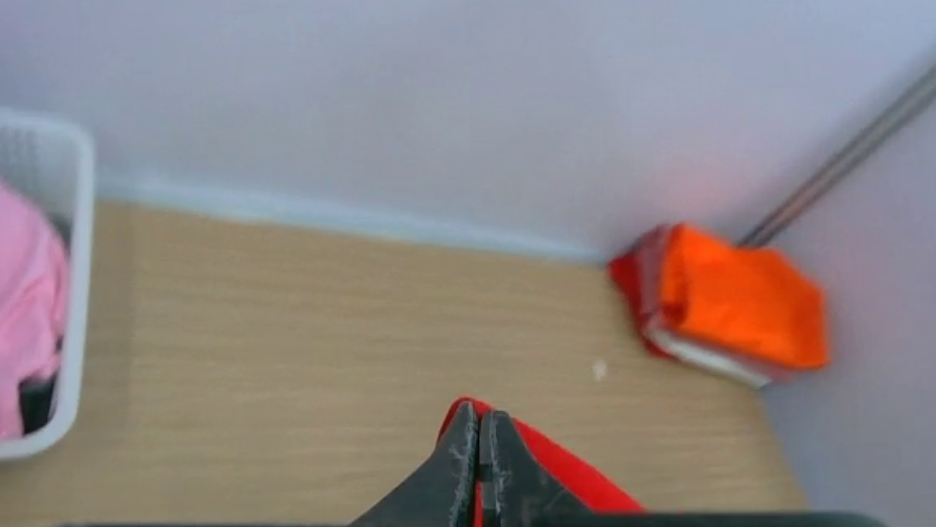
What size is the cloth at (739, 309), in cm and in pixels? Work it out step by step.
Physical size ≈ 33.5 cm
Opposite edges: (610, 268), (826, 337)
Size in pixels = √((826 - 610)² + (337 - 268)²) = 227 px
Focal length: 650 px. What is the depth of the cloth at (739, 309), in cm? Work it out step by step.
Depth = focal length × physical size / size in pixels = 650 × 33.5 / 227 = 95.9 cm
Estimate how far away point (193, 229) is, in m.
0.729
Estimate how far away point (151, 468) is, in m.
0.577
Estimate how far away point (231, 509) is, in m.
0.589
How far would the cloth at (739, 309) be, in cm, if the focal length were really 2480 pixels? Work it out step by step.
Depth = focal length × physical size / size in pixels = 2480 × 33.5 / 227 = 366.0 cm
